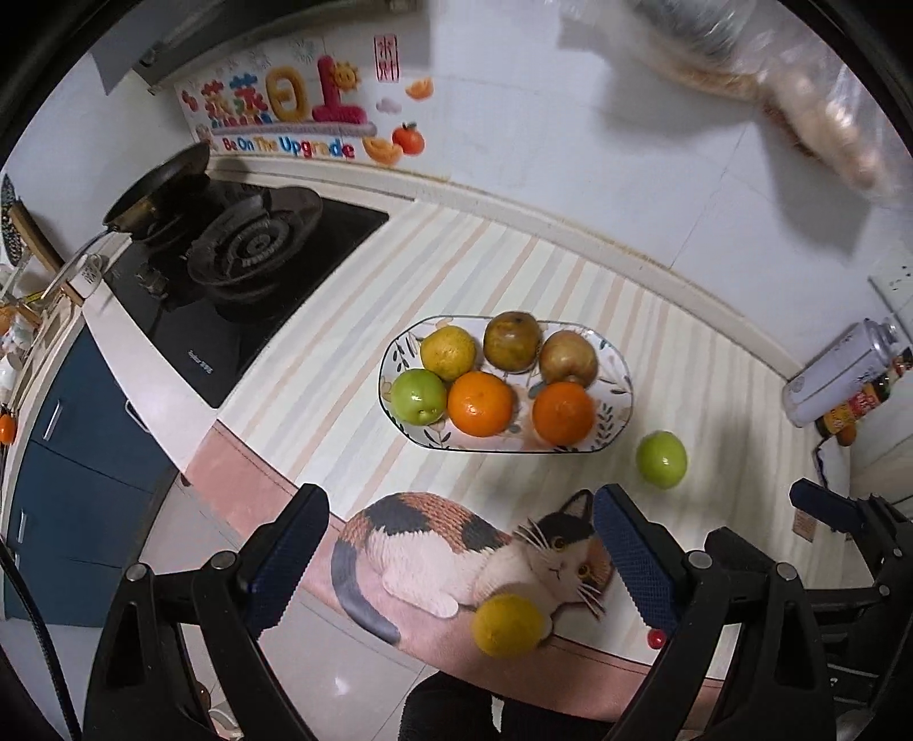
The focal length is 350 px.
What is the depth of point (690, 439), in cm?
36.6
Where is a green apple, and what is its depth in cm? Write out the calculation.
Location: (416, 394)
Edge pixels: (390, 397), (447, 397)
Apparent size = 447 - 390 = 57 px
True size: about 5.4 cm
Distance from the camera = focal length * true size / apparent size = 350 * 5.4 / 57 = 33.2 cm
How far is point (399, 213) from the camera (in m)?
0.531
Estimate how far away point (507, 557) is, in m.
0.313
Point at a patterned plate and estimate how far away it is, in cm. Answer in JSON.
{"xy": [613, 392], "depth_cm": 37.5}
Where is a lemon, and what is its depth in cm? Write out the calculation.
Location: (448, 351)
Edge pixels: (424, 367), (473, 338)
Apparent size = sqrt((473 - 424)^2 + (367 - 338)^2) = 57 px
True size: about 5.7 cm
Distance from the camera = focal length * true size / apparent size = 350 * 5.7 / 57 = 35.0 cm
